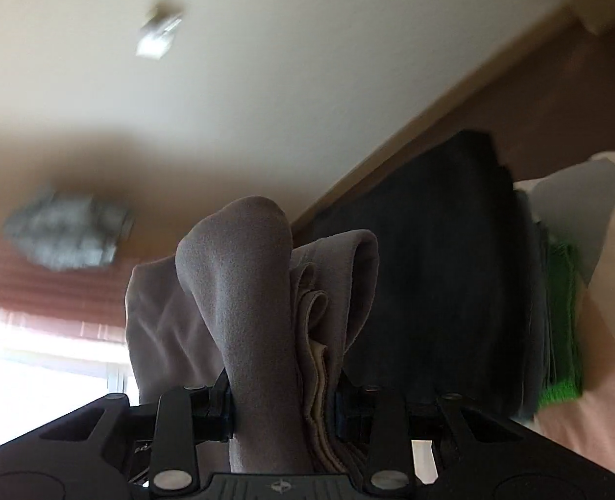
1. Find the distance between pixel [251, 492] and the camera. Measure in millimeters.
51 millimeters, roughly.
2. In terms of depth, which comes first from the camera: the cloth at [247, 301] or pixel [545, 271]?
The cloth at [247, 301] is in front.
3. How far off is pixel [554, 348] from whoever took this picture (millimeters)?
It's 282 millimeters away.
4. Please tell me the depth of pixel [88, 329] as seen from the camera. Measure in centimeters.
It's 161.4 centimeters away.
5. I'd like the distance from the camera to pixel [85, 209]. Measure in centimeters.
Around 142.9 centimeters.
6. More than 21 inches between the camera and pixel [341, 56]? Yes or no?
yes
